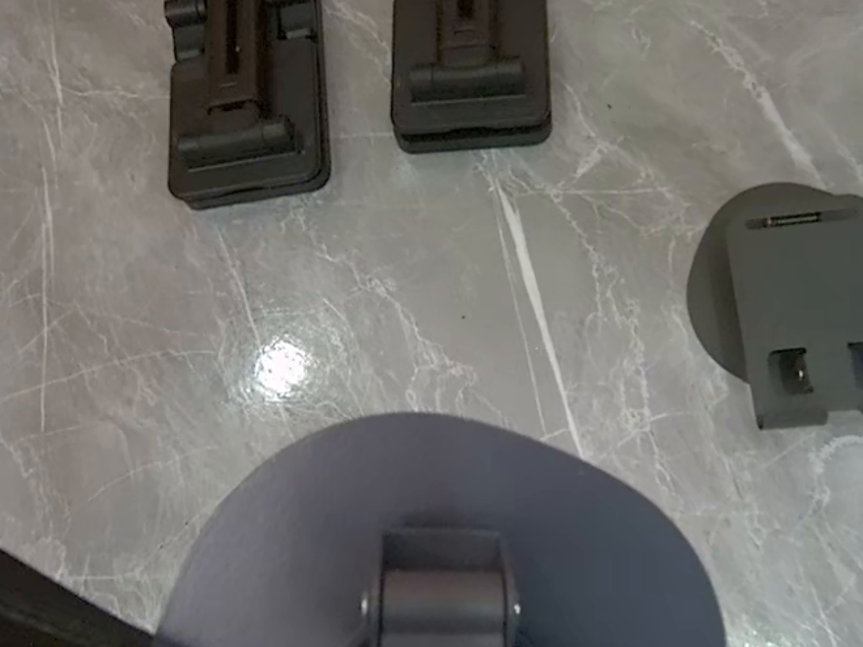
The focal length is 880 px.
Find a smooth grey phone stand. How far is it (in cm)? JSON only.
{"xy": [799, 267], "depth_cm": 33.7}
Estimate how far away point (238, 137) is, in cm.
37.7
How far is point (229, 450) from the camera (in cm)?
36.9
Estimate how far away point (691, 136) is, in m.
0.382
